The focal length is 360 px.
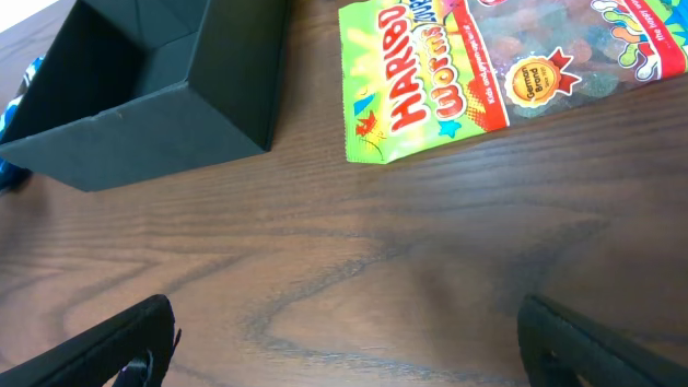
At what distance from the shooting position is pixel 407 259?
7.29 inches

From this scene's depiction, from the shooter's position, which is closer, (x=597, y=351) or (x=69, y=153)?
(x=597, y=351)

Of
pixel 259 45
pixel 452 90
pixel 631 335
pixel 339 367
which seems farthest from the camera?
pixel 259 45

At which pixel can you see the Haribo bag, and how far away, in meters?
(497, 68), 0.191 meters

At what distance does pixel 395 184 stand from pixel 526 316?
0.120 metres

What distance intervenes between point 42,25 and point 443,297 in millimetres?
833

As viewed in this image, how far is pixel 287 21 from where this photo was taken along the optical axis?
31.6 centimetres

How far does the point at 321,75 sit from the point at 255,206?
11.1 centimetres

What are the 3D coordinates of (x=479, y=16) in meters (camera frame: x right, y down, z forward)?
(0.081, -0.106, 0.211)

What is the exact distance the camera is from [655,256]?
0.144m

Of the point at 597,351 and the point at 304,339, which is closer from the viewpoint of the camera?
the point at 597,351

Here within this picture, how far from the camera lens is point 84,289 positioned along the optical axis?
0.278m

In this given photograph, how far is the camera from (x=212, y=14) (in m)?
0.221

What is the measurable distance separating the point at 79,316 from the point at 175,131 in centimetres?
16.8

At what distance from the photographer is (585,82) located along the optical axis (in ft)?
0.568

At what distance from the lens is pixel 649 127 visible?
16.5 cm

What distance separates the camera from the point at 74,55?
0.324 meters

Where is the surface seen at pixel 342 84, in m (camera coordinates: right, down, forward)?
(-0.001, -0.075, 0.244)
